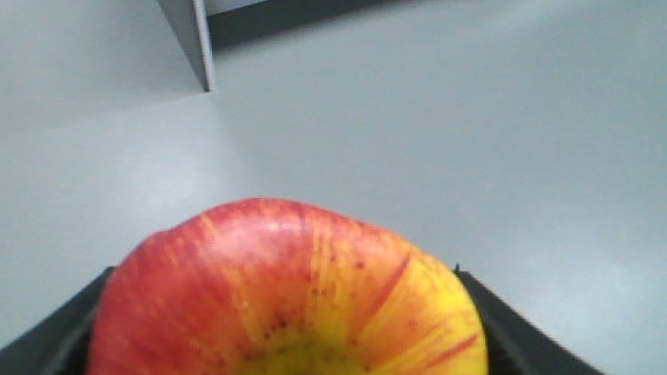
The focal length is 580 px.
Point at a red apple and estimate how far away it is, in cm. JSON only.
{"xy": [272, 331], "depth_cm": 8.5}
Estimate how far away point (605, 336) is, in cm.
116.2
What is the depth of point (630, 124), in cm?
151.4
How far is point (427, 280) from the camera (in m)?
0.09
